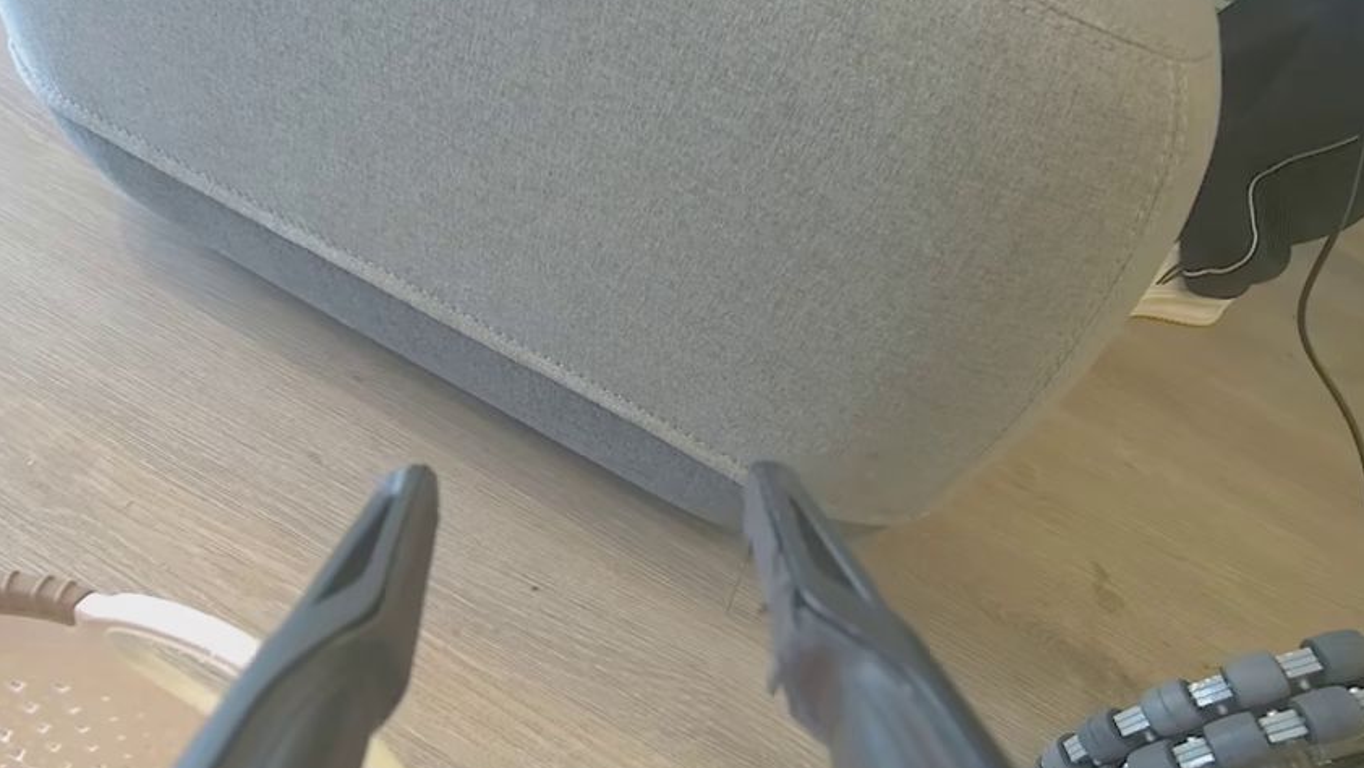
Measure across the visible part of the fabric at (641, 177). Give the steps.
Physical size ≈ 45.9 cm
Opposite edges: (172, 177), (1197, 177)
Apparent size = 1197 - 172 = 1025 px
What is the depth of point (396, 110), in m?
0.330
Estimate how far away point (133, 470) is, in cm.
42.5
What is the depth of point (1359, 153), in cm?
66.4
